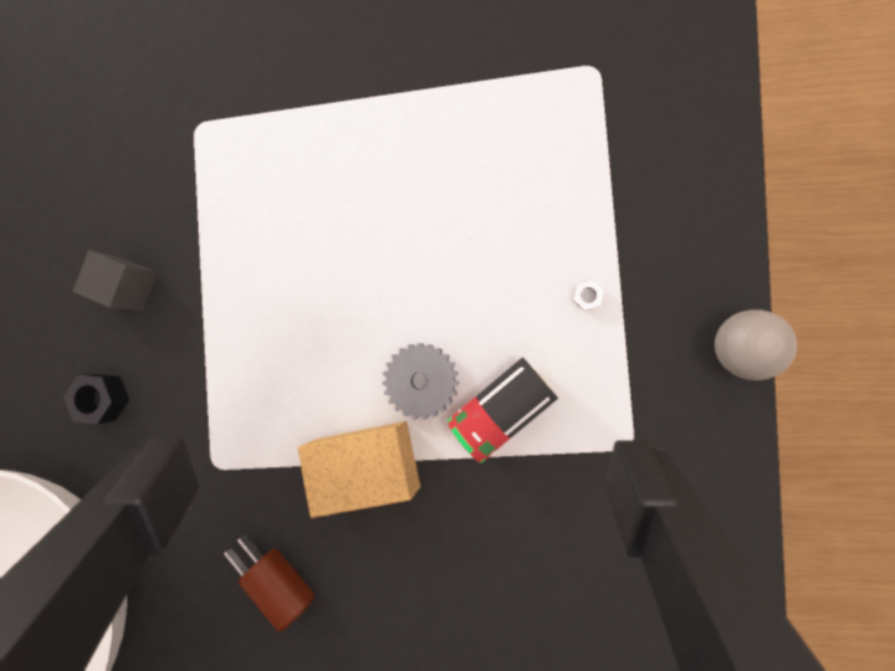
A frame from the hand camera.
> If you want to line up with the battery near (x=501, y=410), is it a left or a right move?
For the battery near (x=501, y=410), it's right.
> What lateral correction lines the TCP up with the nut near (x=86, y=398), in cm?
Probably 24.8 cm to the left.
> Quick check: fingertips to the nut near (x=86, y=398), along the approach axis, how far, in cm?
21.5 cm.
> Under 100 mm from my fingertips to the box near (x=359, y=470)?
No.
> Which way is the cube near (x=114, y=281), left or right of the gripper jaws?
It's left for the cube near (x=114, y=281).
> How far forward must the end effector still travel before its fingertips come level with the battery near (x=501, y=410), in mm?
Approx. 160 mm.
